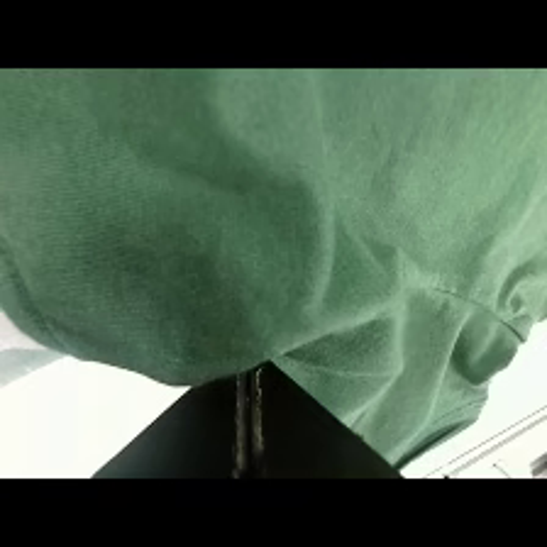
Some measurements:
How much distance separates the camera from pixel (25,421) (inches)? Approx. 5.8 inches.
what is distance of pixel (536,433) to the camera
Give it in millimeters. Approx. 444 millimeters.
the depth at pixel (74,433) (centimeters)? Approx. 16.1 centimeters.
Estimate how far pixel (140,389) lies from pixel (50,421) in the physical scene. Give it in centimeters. Approx. 2.5 centimeters.
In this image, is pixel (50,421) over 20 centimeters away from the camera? No.
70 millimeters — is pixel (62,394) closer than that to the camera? No.
